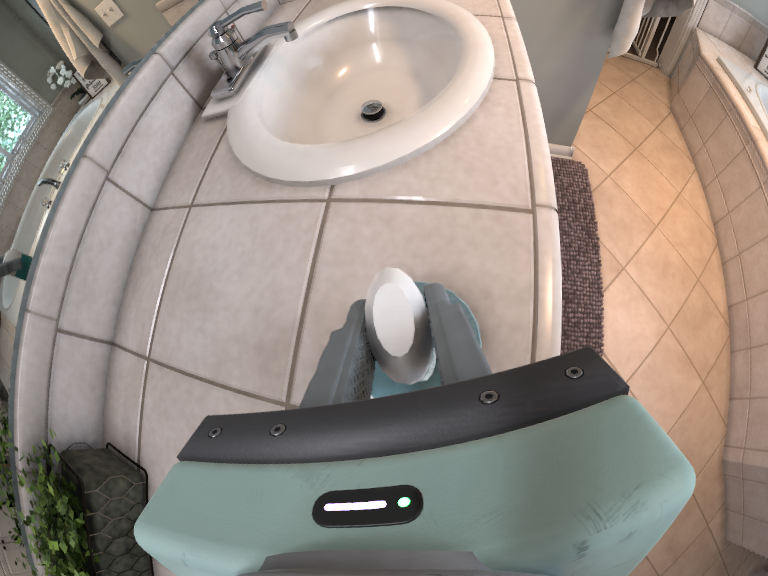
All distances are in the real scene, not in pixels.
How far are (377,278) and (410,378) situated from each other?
0.165 ft

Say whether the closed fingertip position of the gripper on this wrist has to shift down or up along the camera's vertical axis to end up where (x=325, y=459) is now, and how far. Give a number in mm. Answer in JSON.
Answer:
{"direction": "down", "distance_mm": 22}

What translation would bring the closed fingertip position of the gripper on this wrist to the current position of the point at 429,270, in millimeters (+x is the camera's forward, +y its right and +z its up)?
(89, 30, 28)

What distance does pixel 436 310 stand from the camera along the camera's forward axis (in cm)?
14.0

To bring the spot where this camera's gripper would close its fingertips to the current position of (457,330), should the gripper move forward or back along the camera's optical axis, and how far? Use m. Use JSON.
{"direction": "back", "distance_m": 0.067}

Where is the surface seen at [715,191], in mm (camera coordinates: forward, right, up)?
(879, 1587, 462)

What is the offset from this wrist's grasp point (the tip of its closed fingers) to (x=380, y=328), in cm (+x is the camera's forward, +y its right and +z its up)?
(-4.5, -1.1, -0.5)

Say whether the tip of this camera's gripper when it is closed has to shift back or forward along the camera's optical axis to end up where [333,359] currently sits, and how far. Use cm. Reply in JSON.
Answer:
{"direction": "back", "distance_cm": 6.4}

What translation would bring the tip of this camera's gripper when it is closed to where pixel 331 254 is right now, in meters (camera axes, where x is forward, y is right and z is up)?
(0.111, -0.059, 0.045)

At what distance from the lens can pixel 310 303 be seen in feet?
0.938

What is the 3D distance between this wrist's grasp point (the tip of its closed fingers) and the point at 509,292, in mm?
120

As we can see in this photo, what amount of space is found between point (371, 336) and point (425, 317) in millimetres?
27

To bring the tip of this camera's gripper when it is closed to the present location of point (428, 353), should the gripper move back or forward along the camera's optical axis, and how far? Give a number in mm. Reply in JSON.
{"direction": "back", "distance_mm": 41}

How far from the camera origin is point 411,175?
306mm

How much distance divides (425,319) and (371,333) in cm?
2.6

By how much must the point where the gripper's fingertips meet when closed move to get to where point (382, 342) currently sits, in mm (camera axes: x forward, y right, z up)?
(-47, -10, -11)

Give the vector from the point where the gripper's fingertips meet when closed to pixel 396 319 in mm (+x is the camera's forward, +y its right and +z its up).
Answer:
(-45, -4, -1)

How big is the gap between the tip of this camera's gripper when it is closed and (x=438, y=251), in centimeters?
11.0

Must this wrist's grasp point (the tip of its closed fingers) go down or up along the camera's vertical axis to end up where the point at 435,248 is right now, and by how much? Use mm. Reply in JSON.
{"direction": "up", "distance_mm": 48}

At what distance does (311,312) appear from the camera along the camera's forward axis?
11.15 inches
